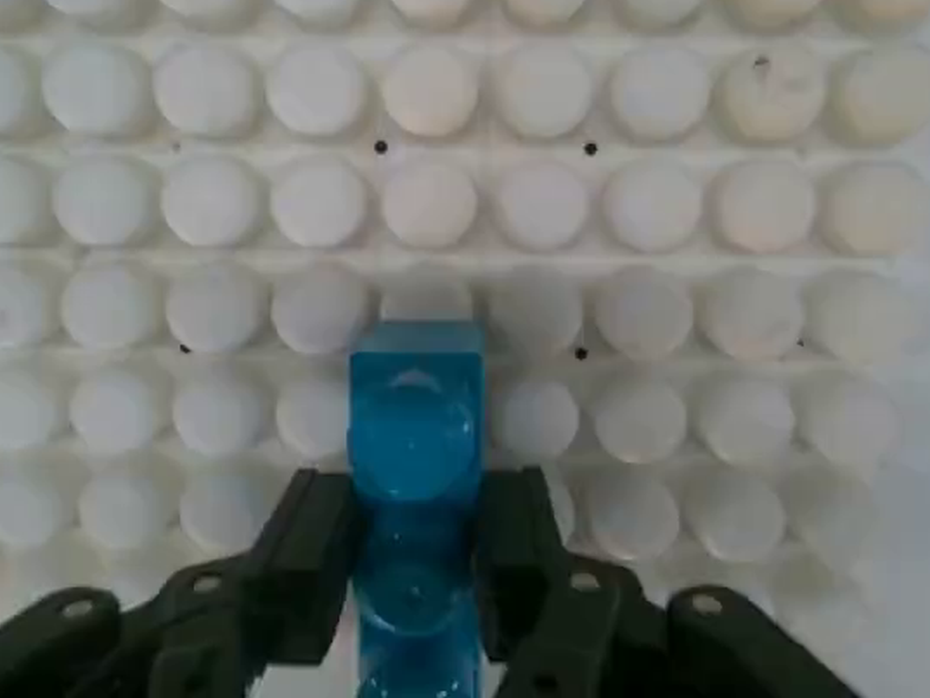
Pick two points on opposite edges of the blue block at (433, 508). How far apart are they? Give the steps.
Actual span ~ 2.2 cm
Opposite edges: (362, 508), (473, 508)
Apparent span = 473 - 362 = 111 px
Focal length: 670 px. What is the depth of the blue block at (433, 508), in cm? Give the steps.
Distance from the camera = focal length * actual span / apparent span = 670 * 2.2 / 111 = 13.3 cm
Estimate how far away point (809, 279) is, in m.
0.196
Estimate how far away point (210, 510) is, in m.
0.204
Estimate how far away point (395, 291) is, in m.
0.194
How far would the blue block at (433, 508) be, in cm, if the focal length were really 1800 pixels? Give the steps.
Distance from the camera = focal length * actual span / apparent span = 1800 * 2.2 / 111 = 35.7 cm
